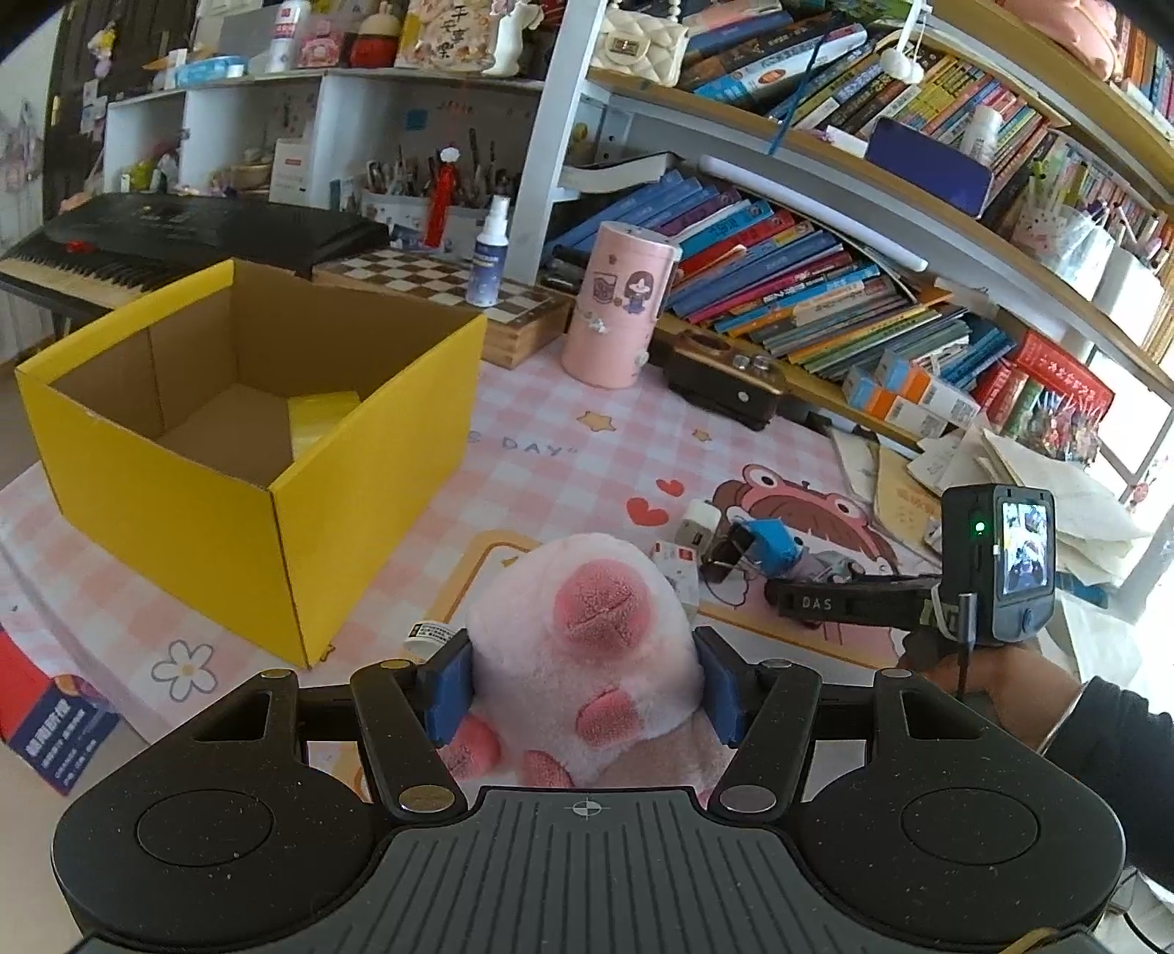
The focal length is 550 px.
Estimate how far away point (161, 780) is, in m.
0.05
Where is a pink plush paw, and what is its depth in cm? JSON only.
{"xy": [609, 720], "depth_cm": 11.5}
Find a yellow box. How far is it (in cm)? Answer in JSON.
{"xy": [156, 412], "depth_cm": 31.5}
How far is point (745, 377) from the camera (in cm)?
54.8
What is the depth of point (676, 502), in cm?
43.1
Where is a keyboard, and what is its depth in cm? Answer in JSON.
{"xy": [169, 246], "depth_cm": 55.3}
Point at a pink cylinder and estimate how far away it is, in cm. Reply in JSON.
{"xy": [629, 269], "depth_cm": 47.6}
